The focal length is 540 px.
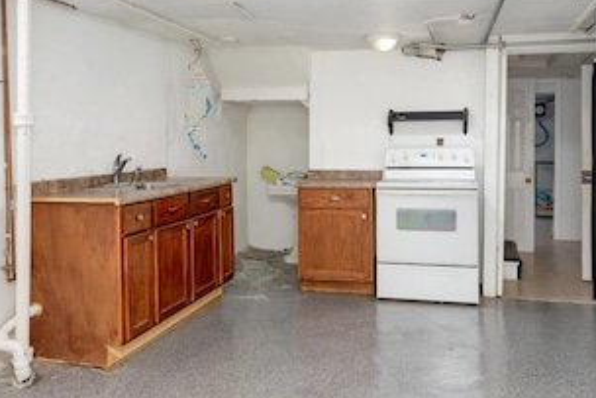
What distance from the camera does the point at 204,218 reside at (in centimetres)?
410

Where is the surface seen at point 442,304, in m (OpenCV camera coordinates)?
(1.12, 0.80, 4.27)

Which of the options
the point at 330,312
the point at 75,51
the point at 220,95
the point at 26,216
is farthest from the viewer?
the point at 220,95

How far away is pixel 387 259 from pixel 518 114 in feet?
11.2

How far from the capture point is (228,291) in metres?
4.64

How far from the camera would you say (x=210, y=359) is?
126 inches

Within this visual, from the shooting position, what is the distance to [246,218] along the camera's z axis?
20.1 feet

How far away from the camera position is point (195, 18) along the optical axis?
3703mm

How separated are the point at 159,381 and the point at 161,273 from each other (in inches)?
30.0

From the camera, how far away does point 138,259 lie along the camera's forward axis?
3.23 m

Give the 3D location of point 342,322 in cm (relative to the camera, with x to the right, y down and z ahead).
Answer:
(31, 84, 385)

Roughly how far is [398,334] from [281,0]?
2.27 m

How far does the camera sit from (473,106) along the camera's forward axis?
466cm

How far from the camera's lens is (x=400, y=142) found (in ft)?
15.9

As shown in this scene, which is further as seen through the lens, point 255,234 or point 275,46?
point 255,234

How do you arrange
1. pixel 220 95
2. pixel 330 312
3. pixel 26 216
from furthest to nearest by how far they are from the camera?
pixel 220 95 > pixel 330 312 > pixel 26 216

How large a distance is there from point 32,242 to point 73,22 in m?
1.41

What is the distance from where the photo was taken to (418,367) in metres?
3.08

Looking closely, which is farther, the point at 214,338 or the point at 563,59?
the point at 563,59

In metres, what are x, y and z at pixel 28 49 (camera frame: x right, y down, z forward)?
(-1.45, -0.81, 2.84)

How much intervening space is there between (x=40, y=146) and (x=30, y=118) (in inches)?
14.7

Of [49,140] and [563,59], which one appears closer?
[49,140]

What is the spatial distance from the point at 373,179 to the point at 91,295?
8.95 feet
